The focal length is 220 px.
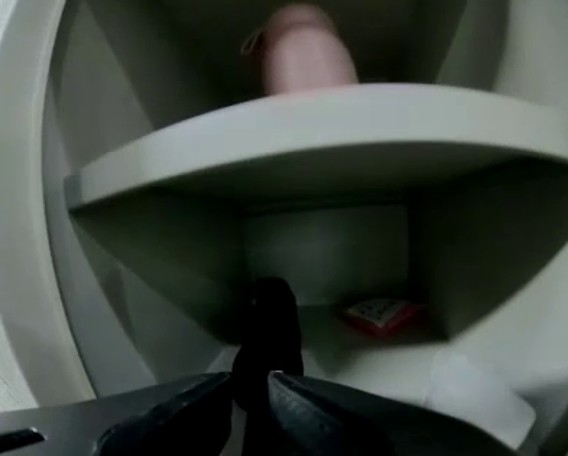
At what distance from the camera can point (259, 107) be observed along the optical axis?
7.7cm

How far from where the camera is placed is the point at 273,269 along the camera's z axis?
441 mm

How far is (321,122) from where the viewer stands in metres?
0.076

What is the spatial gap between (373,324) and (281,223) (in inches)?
9.58

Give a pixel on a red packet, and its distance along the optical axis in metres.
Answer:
(380,314), 0.329 metres

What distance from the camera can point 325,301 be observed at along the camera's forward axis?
0.437 m

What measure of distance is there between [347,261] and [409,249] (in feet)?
0.407

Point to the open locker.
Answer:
[2, 216]

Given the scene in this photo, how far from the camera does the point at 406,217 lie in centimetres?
40.4

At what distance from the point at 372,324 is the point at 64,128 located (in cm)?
40.9

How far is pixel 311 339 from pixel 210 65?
47.7cm

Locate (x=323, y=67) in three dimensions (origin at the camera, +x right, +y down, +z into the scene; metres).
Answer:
(0.029, -0.109, 0.137)

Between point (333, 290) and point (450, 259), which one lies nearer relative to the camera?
point (450, 259)

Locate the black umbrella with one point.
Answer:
(269, 317)

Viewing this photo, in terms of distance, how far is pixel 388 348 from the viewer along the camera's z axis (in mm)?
264

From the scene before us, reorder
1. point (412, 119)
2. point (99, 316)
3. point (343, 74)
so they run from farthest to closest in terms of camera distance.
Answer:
point (343, 74)
point (99, 316)
point (412, 119)

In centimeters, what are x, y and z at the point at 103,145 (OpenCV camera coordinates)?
(-12.6, -6.5, 12.4)

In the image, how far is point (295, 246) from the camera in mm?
432

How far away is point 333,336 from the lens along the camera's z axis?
0.316m
